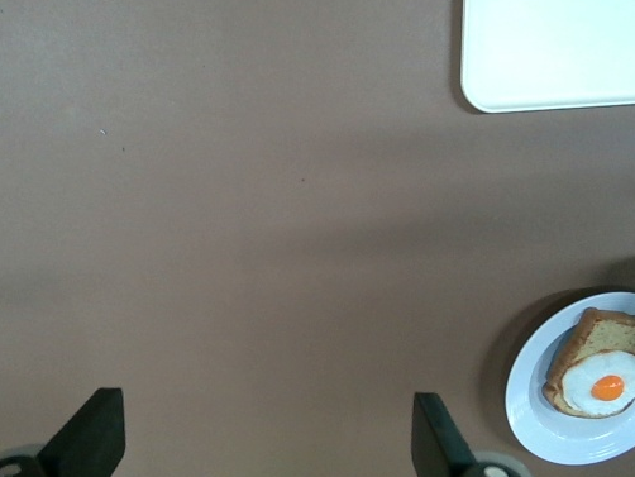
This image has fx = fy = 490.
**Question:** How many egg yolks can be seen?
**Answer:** There is one egg yolk in view.

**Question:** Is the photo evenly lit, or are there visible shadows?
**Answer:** There are visible soft shadows on the surface, including beside the objects on the right.

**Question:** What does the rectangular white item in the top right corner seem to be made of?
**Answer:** Smooth plastic or ceramic

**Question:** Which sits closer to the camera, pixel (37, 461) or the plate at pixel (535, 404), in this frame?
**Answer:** pixel (37, 461)

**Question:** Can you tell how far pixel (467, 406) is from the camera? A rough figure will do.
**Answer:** approximately 58cm

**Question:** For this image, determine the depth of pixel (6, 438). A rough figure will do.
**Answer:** approximately 51cm

